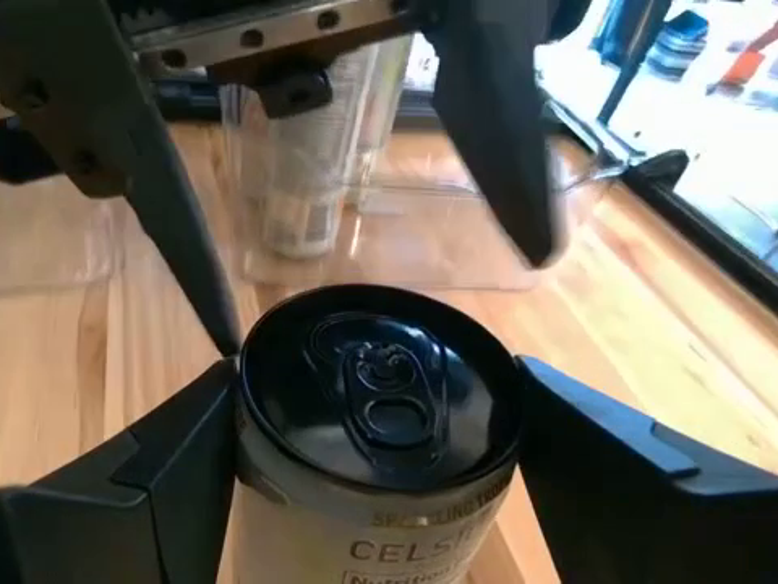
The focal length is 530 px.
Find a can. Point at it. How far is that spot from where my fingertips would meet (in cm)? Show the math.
Where the fingertips would meet: pixel (376, 382), depth ≈ 10.9 cm
Can: pixel (376, 406), depth ≈ 9.2 cm
Forward = object depth − fingertip depth = 9.2 − 10.9 = -1.7 cm
Right of the fingertips ≈ -0.2 cm
Down from the fingertips ≈ 0.1 cm
Distance = √(forward² + right² + down²) = √((-1.7)² + (-0.2)² + 0.1²) = 1.7 cm
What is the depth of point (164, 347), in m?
0.294
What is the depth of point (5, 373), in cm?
26.4
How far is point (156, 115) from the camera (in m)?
0.112
